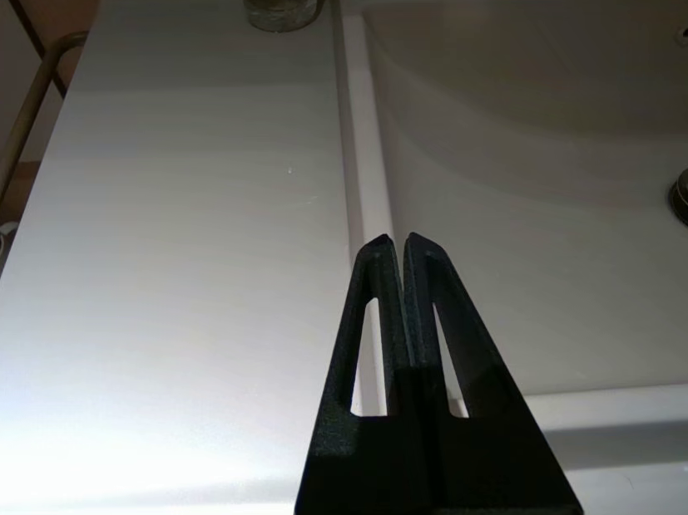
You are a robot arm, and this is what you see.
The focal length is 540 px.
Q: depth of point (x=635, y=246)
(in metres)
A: Around 0.413 metres
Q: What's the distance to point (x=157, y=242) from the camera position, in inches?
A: Around 13.6 inches
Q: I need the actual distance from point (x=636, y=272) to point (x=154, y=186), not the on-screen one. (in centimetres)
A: Around 35.5 centimetres
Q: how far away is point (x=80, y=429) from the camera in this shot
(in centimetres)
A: Around 27.3 centimetres
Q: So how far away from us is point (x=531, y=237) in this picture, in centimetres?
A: Around 41.4 centimetres
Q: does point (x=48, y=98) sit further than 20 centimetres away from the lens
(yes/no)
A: Yes
